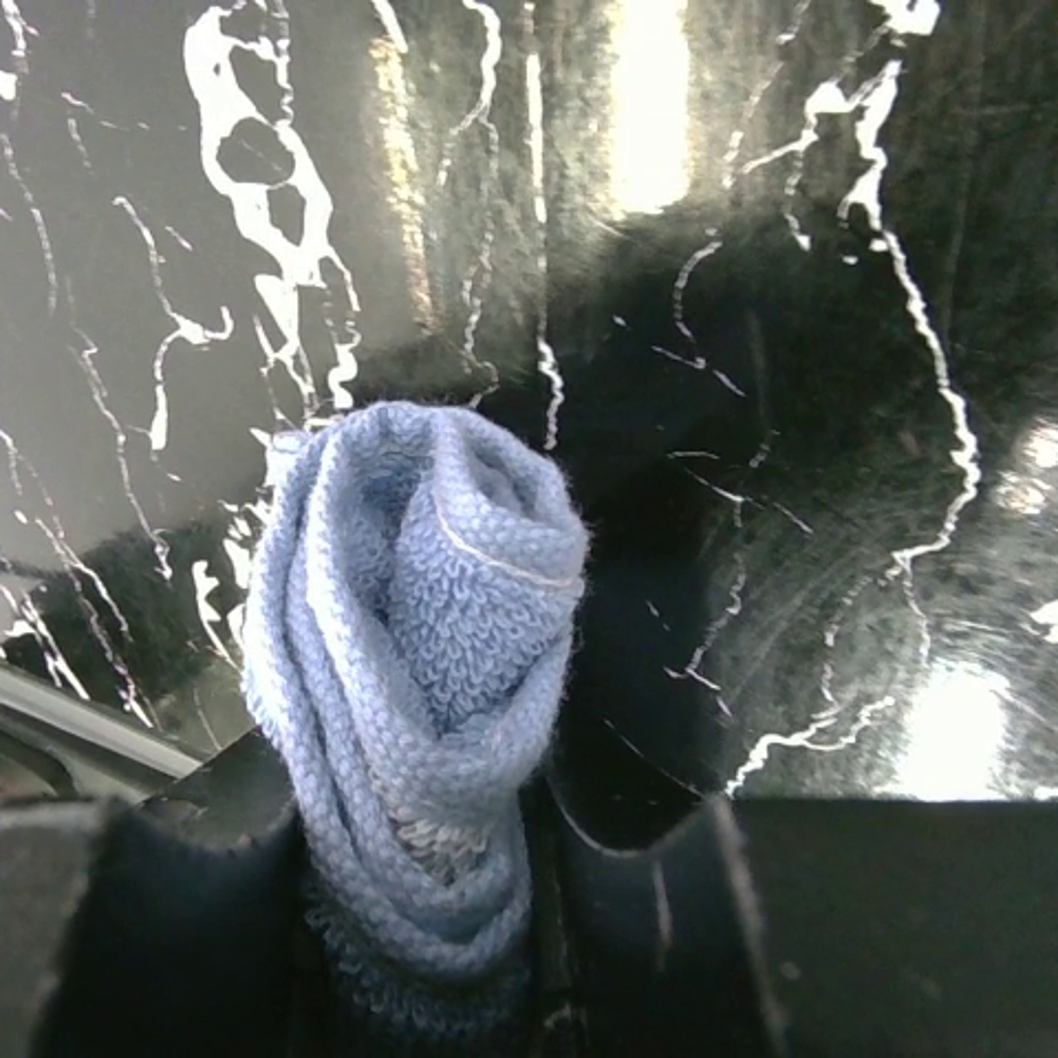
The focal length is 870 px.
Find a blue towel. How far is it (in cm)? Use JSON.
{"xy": [419, 560], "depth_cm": 9.2}
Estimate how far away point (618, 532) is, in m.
0.147
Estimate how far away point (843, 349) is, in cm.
11.2
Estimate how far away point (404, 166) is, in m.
0.131
